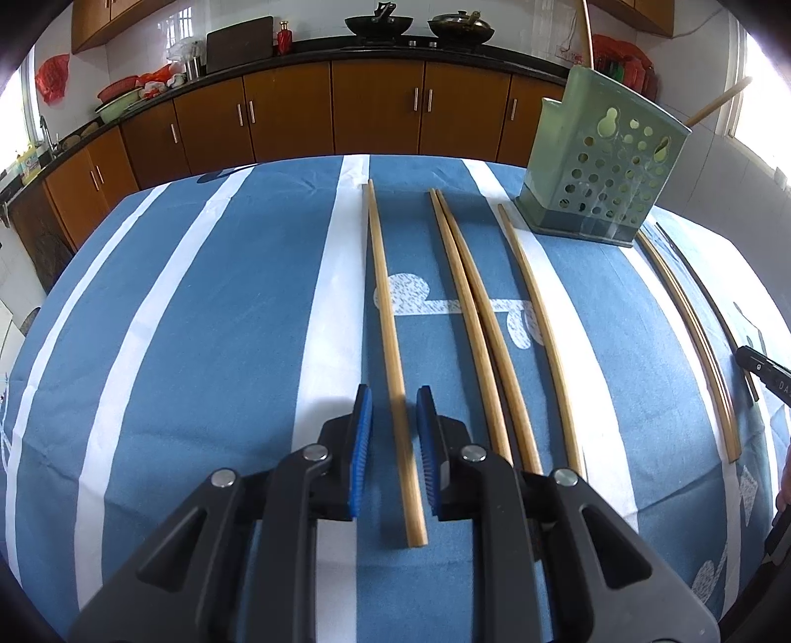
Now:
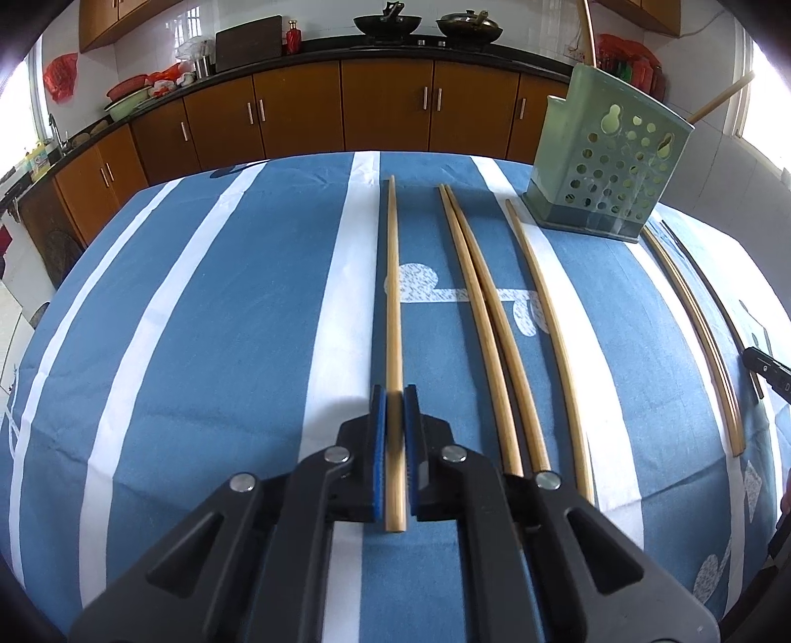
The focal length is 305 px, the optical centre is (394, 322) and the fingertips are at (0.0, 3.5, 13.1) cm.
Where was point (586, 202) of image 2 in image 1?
[580, 206]
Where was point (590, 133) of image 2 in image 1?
[586, 137]
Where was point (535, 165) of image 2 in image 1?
[529, 168]
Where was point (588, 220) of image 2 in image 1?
[582, 225]
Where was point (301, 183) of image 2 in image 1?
[288, 188]
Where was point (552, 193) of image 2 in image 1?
[546, 197]
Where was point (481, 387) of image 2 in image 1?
[474, 404]
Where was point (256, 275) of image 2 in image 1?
[243, 286]
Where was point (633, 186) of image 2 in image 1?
[628, 190]
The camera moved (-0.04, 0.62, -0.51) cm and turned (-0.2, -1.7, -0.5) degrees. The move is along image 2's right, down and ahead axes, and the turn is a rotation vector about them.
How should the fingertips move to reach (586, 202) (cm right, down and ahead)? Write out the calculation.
In image 1: (580, 206)
Lens distortion: too large to triangulate
Depth by eye ≈ 19.6 cm
Right of the camera ≈ 15.5 cm
Down from the camera ≈ -9.8 cm
From the fingertips = (right, down, depth) - fingertips = (15.5, -9.8, 19.6) - (0.0, 3.5, 13.1) = (15.5, -13.3, 6.5) cm
Between the fingers? no
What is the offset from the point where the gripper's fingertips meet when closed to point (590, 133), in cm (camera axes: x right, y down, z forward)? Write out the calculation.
In image 1: (586, 137)
Lens distortion: too large to triangulate
Depth by eye ≈ 14.8 cm
Right of the camera ≈ 13.7 cm
Down from the camera ≈ -13.2 cm
From the fingertips = (right, down, depth) - fingertips = (13.7, -13.2, 14.8) - (0.0, 3.5, 13.1) = (13.7, -16.7, 1.7) cm
Between the fingers? no
